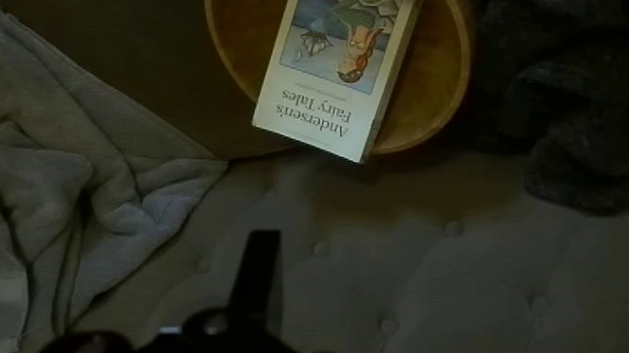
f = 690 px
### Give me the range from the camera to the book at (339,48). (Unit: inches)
27.8 inches.

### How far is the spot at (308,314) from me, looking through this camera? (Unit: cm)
Roughly 79.6 centimeters from the viewpoint.

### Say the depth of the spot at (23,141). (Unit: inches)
I'd say 36.6 inches.

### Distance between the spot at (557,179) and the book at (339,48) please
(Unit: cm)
Straight line: 26.2 centimeters.

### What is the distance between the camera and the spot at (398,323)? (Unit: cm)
I'd say 75.4 centimeters.

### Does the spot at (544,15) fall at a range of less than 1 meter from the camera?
Yes

